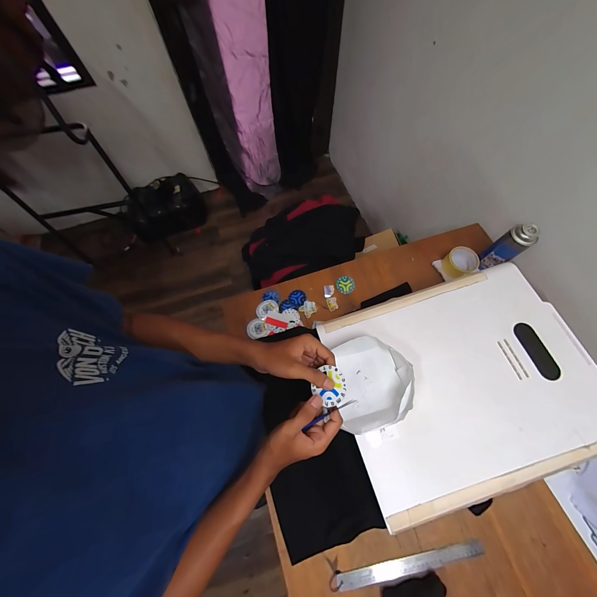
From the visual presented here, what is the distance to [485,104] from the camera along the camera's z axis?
4.069 feet

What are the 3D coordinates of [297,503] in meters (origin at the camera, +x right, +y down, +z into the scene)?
(-0.003, 0.479, 0.590)

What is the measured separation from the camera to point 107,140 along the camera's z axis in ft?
4.51

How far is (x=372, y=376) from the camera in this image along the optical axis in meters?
0.53

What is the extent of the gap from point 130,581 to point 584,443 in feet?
2.37

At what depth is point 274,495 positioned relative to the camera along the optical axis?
0.60 meters

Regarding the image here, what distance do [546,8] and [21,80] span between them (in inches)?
75.17

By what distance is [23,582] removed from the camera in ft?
0.55

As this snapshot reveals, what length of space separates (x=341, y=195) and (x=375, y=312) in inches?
63.24

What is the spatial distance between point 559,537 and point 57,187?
246.6 cm

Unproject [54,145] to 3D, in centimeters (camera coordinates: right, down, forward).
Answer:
(-122.3, -76.5, 126.9)

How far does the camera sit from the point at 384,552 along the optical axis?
0.56 m

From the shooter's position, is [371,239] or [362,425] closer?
[362,425]

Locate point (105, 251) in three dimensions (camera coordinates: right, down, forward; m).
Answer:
(-1.385, -0.339, 1.811)

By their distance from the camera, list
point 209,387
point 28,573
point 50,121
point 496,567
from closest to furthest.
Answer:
point 28,573, point 209,387, point 496,567, point 50,121

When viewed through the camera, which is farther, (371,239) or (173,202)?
(173,202)

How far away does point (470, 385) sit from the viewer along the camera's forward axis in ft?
1.71

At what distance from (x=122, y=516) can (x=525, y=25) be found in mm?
1770

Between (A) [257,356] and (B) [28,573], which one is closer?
(B) [28,573]

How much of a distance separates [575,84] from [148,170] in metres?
2.26

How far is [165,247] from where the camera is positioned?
1.80m

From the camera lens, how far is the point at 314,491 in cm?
59.0

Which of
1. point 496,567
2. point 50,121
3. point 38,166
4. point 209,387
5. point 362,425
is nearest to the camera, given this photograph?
point 209,387
